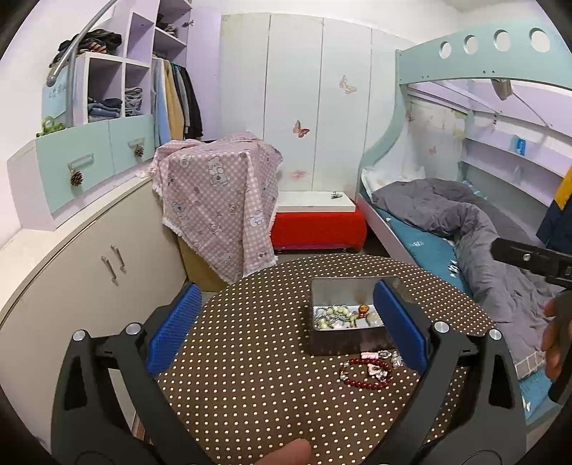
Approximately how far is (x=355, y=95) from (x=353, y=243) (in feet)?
3.721

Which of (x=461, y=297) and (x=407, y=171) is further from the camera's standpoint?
(x=407, y=171)

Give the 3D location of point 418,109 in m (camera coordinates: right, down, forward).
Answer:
(1.103, -0.940, 1.442)

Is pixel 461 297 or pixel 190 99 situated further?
pixel 190 99

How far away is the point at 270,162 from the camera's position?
1357mm

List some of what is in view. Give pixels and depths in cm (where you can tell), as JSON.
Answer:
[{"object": "box", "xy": [351, 341], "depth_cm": 23.8}, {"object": "silver metal tin", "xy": [352, 283], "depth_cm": 31.1}, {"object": "dark red bead bracelet", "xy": [366, 372]}, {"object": "grey quilt", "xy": [465, 229], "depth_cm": 87.6}, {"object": "round brown polka-dot table", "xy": [257, 340], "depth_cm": 27.9}, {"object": "red bench", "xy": [318, 225], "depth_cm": 150.5}]

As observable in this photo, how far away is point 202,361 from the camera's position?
0.777ft

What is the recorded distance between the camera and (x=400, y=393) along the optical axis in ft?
0.616

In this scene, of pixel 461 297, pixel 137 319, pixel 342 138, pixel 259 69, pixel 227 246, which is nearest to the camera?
pixel 461 297

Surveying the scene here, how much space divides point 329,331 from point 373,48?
188.5cm

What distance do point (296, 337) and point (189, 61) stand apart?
1719 millimetres

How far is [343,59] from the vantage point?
1.290 meters

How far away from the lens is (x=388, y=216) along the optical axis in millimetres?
1294

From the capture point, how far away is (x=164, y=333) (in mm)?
67

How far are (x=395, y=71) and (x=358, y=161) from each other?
2.839 feet

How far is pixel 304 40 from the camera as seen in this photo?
3.996 ft

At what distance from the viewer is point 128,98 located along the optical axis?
727 mm

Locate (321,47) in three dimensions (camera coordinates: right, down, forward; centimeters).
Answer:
(25.1, -128.7, 124.5)
